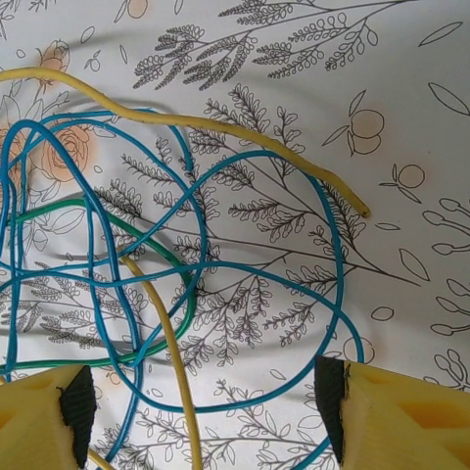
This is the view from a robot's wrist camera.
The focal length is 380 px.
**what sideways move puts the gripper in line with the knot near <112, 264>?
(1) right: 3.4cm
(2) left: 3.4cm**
(2) left: 3.4cm

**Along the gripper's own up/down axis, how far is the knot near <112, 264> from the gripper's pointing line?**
up: 0.2cm

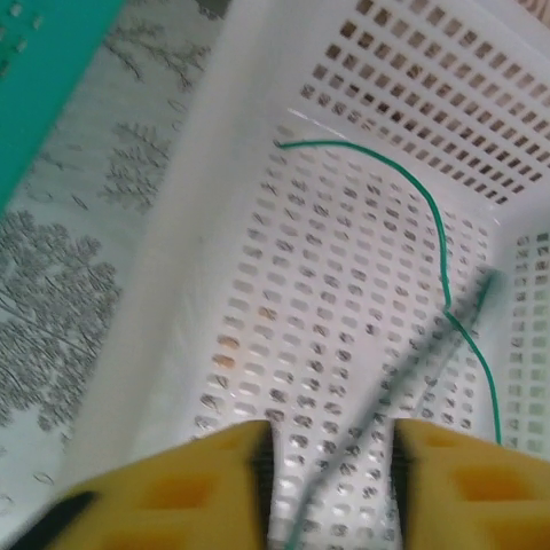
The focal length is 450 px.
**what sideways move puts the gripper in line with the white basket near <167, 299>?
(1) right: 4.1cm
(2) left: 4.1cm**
(2) left: 4.1cm

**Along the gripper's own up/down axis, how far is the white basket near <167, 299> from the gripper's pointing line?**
up: 1.8cm

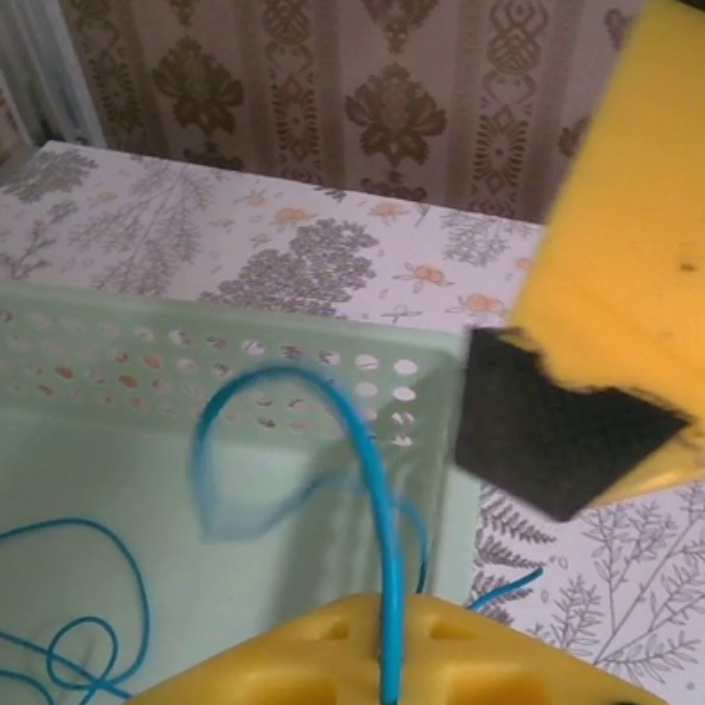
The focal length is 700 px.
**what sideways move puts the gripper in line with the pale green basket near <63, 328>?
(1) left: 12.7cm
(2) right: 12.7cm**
(1) left: 12.7cm

